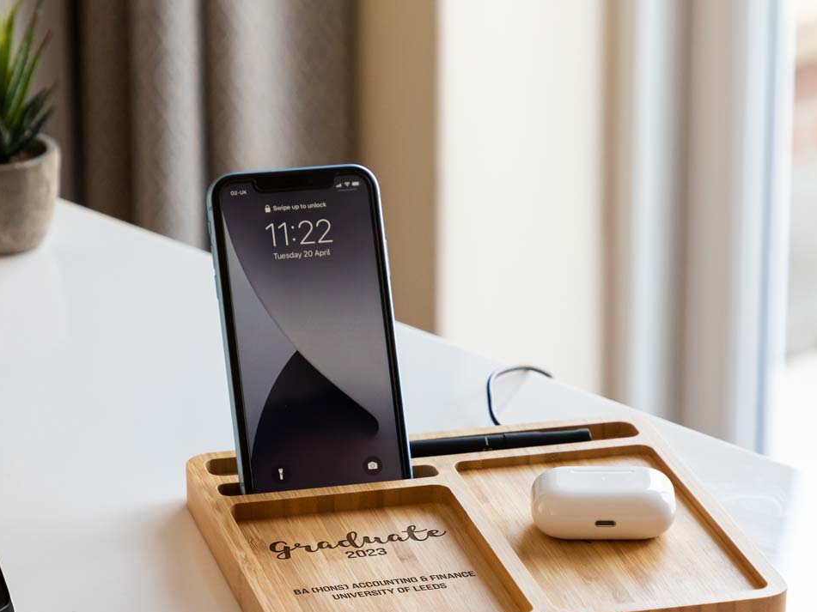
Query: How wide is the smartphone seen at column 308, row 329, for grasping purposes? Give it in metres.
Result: 0.071 m
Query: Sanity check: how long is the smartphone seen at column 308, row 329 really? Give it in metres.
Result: 0.134 m
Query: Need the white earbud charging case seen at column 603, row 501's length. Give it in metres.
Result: 0.058 m
